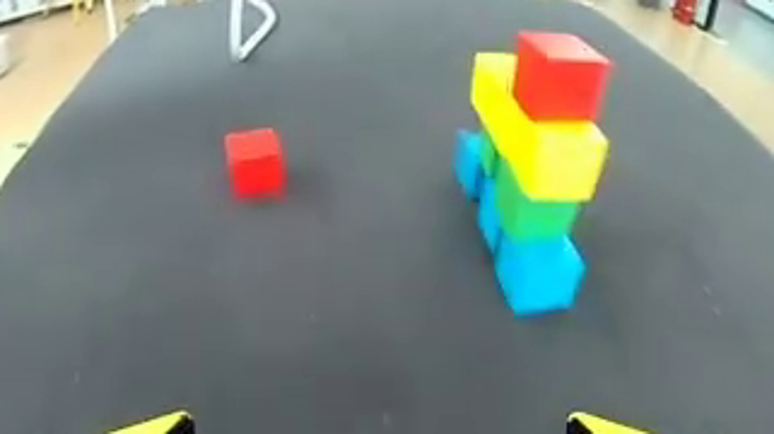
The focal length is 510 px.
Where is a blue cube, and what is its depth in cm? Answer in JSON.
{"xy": [541, 273], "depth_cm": 22.6}
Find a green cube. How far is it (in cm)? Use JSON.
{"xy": [524, 218], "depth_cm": 22.2}
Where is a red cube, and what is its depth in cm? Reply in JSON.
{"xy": [563, 78], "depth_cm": 18.8}
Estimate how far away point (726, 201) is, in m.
0.33
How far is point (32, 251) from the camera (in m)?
0.25
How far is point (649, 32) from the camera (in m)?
3.22
